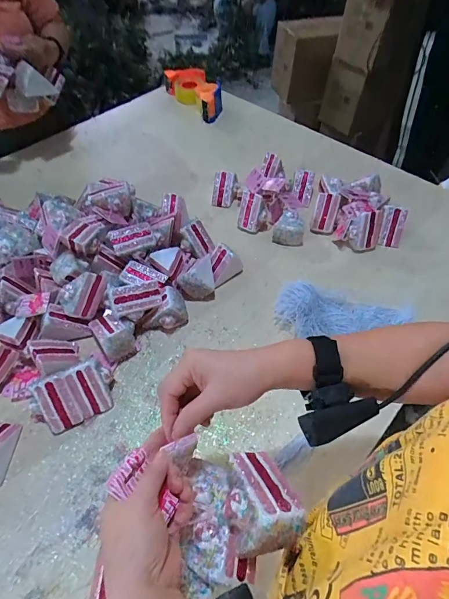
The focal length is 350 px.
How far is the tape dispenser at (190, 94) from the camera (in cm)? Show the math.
Edge pixels: (164, 70), (220, 113)
Actual size ≈ 23.8 cm
Apparent size = √((220 − 164)² + (113 − 70)²) = 71 px
Depth = focal length × actual size ÷ apparent size = 350 × 23.8 ÷ 71 = 117.3 cm
